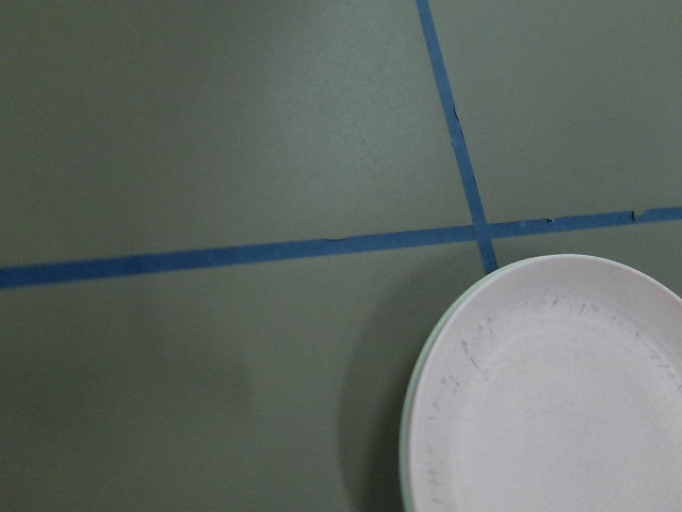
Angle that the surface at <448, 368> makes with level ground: 25 deg
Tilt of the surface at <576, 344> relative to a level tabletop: 5 deg
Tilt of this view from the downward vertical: 21 deg
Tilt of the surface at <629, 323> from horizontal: 30 deg
